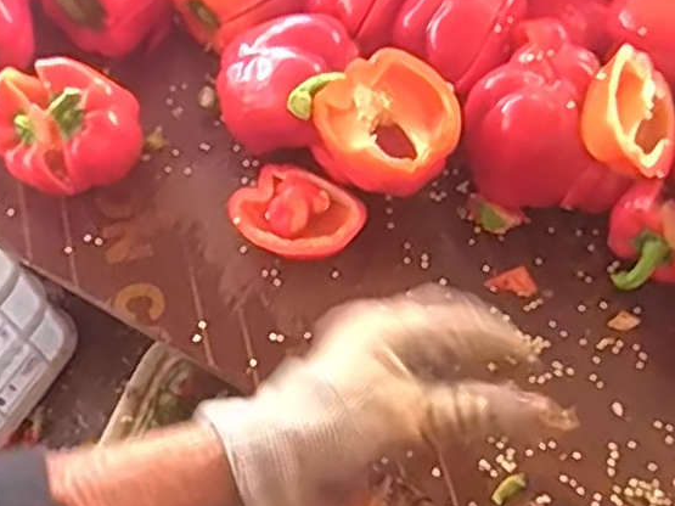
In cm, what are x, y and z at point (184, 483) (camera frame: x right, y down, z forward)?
(-6.1, 9.1, 32.0)

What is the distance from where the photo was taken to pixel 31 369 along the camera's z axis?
841 millimetres

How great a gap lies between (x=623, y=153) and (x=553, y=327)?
0.421 feet

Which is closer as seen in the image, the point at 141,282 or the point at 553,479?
the point at 553,479

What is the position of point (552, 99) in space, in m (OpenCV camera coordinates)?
(0.135, -0.096, 0.510)

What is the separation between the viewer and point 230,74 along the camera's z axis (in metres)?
0.555

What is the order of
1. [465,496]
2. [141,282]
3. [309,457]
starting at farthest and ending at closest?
[141,282] > [465,496] > [309,457]

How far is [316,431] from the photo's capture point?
329 millimetres

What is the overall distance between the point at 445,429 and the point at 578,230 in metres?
0.282

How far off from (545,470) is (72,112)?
36.6 cm

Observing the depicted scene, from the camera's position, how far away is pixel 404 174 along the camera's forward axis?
1.678 ft

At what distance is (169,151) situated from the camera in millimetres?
587

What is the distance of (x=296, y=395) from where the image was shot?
0.346 metres

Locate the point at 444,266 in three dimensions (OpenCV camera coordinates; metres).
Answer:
(0.074, 0.010, 0.555)

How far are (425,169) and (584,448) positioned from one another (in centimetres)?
20.1

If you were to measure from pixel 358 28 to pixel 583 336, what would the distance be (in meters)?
0.263

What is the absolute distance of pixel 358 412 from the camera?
1.093ft

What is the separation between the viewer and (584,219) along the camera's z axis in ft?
1.880

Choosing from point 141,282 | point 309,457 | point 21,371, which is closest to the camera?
point 309,457

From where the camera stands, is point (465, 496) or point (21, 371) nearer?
point (465, 496)

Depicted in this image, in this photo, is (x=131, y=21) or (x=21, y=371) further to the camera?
(x=21, y=371)

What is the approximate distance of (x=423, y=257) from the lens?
1.830 feet

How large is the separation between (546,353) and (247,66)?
274mm
